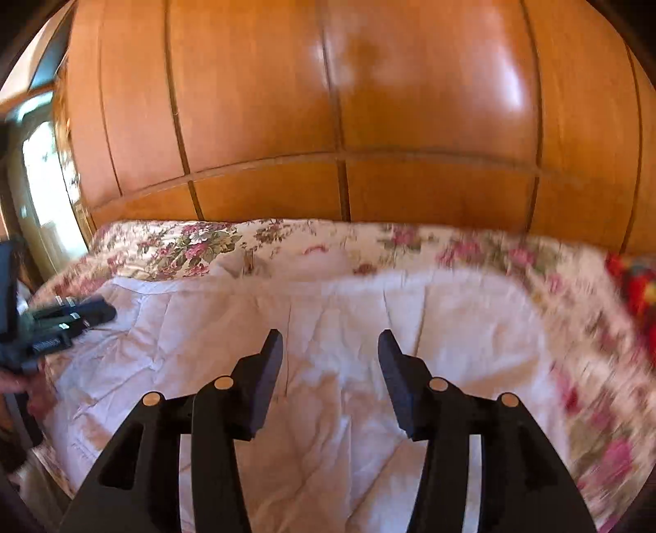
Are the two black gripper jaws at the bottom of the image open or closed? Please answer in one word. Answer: Open
Tell me which of the floral bedspread at column 185, row 246 and point column 386, row 68 is more distant from the lens. Answer: the floral bedspread at column 185, row 246
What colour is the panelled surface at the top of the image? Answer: Glossy orange-brown
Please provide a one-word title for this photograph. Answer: Bedding
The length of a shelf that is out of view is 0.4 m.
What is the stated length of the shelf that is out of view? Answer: 0.4 m
